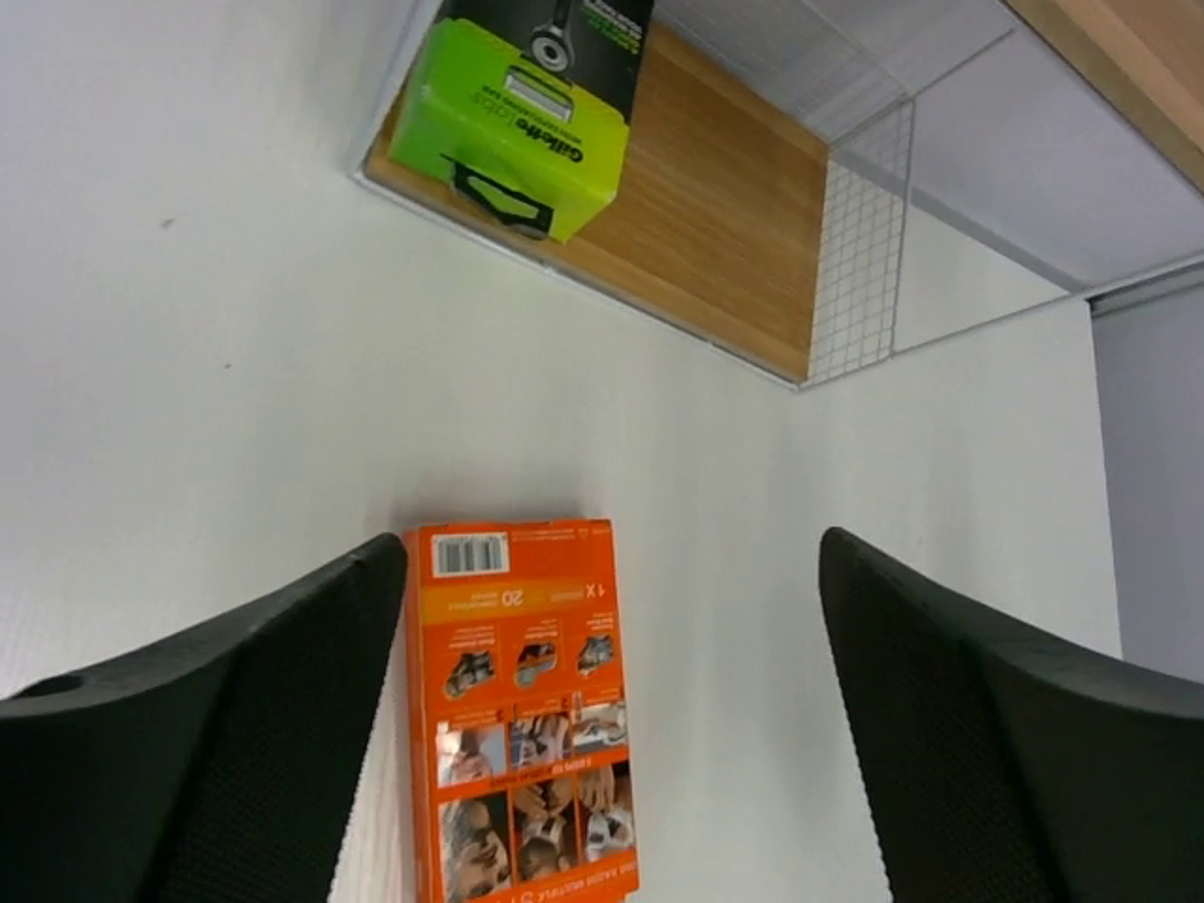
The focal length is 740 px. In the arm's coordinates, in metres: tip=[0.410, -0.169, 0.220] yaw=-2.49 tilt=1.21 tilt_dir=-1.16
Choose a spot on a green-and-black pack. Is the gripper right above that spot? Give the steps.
Green-and-black pack: at (520, 93)
Going straight down, the gripper lands at: (351, 601)
Error right in the image ≈ 0.036 m
Error up in the image ≈ 0.223 m
Image right, in the arm's axes = (cos(yaw), sin(yaw)) = (cos(-2.49), sin(-2.49)) = (-0.795, -0.606)
Image up, in the arm's axes = (-sin(yaw), cos(yaw)) = (0.606, -0.795)
Move = error right · image right + error up · image up = 0.036 · (-0.795, -0.606) + 0.223 · (0.606, -0.795) = (0.107, -0.199) m
New position = tip + move = (0.410, -0.169) + (0.107, -0.199) = (0.517, -0.368) m
Length of the move = √(0.107² + (-0.199)²) = 0.226 m
Lined up (within 0.02 m)? 0.226 ≥ 0.02, so no
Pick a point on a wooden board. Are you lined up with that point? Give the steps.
Wooden board: at (704, 243)
Going straight down, the gripper lands at: (351, 601)
Error right in the image ≈ 0.186 m
Error up in the image ≈ 0.219 m
Image right, in the arm's axes = (cos(yaw), sin(yaw)) = (cos(-2.49), sin(-2.49)) = (-0.795, -0.606)
Image up, in the arm's axes = (-sin(yaw), cos(yaw)) = (0.606, -0.795)
Move = error right · image right + error up · image up = 0.186 · (-0.795, -0.606) + 0.219 · (0.606, -0.795) = (-0.015, -0.287) m
New position = tip + move = (0.410, -0.169) + (-0.015, -0.287) = (0.395, -0.456) m
Length of the move = √((-0.015)² + (-0.287)²) = 0.287 m
Lined up (within 0.02 m)? 0.287 ≥ 0.02, so no
